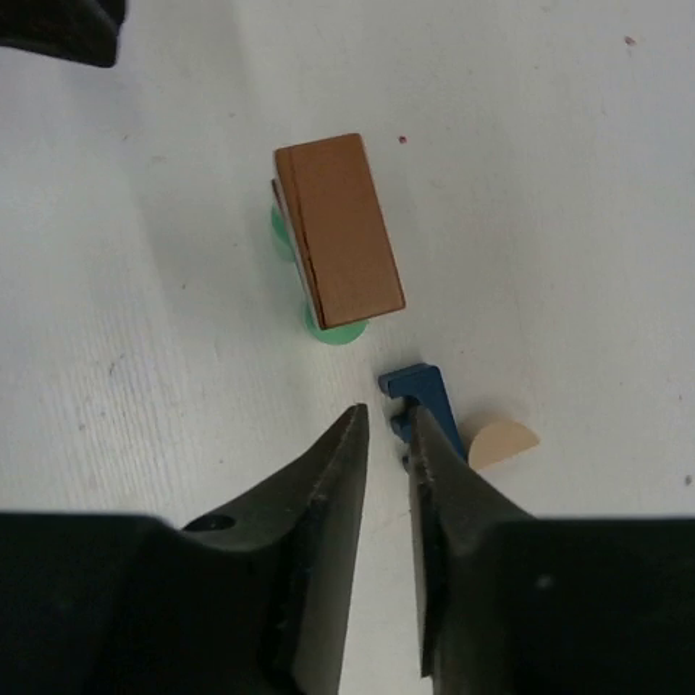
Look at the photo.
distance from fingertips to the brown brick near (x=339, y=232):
2.7 inches
